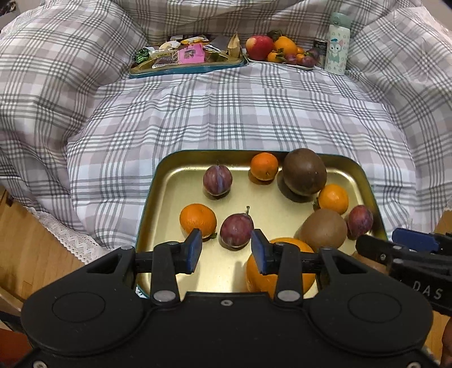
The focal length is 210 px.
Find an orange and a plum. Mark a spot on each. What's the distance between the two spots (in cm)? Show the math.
Orange: at (195, 215), depth: about 23.2 cm
Plum: at (236, 229), depth: about 22.7 cm
Offset in the image plane: about 4.8 cm
Depth offset = 23.2 - 22.7 = 0.5 cm
Straight-line distance = sqrt(offset in the image plane^2 + depth offset^2) = sqrt(4.8^2 + 0.5^2) = 4.8 cm
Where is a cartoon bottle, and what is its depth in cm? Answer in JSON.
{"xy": [339, 27], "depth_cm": 39.2}
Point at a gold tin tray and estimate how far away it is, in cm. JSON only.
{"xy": [176, 187], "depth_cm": 29.9}
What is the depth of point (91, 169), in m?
0.304
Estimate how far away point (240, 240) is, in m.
0.227
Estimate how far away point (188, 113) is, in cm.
36.9
